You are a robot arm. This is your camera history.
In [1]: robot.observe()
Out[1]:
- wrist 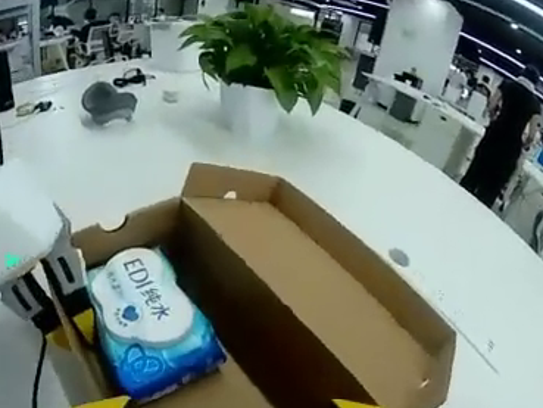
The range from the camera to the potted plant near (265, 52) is 23.3 in.
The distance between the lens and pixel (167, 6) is 209.2 in.
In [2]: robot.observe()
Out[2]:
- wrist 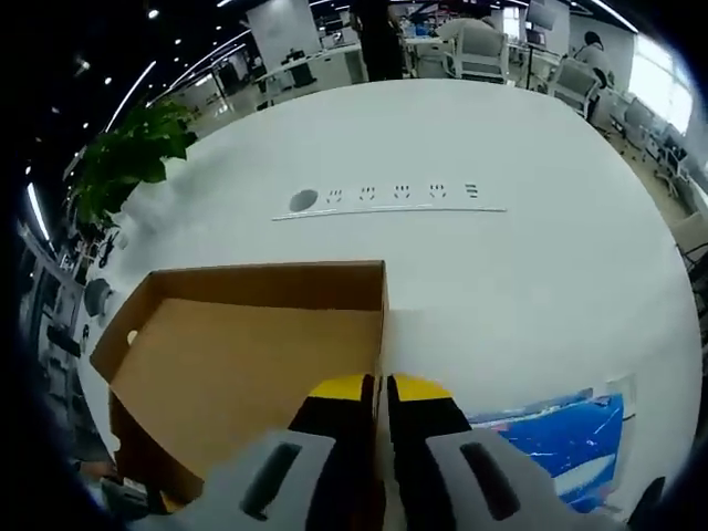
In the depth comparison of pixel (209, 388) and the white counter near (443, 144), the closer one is pixel (209, 388).
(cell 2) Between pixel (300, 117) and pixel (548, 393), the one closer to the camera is pixel (548, 393).
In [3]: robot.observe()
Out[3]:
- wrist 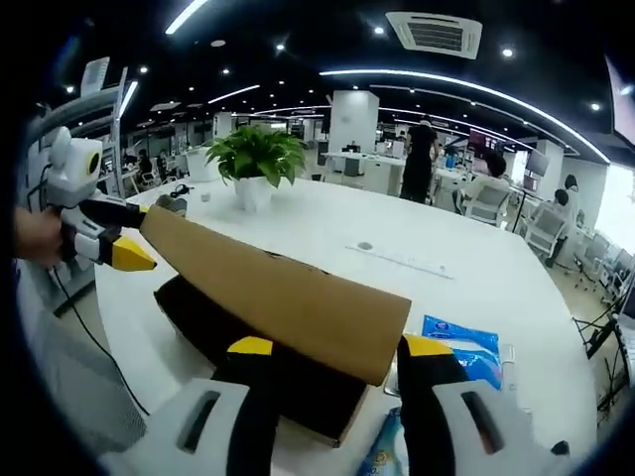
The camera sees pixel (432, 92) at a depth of 147.1 in.
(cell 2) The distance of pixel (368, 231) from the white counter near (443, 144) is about 7.7 in.
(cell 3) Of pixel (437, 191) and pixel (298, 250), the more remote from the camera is pixel (437, 191).
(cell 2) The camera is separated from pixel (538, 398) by 5.0 in.
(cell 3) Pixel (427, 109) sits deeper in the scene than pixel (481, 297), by 177.8 in.
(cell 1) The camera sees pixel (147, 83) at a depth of 40.3 in.
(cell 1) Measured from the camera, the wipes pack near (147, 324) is 8.3 in away.
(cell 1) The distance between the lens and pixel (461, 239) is 22.9 in.
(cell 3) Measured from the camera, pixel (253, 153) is 23.9 in away.
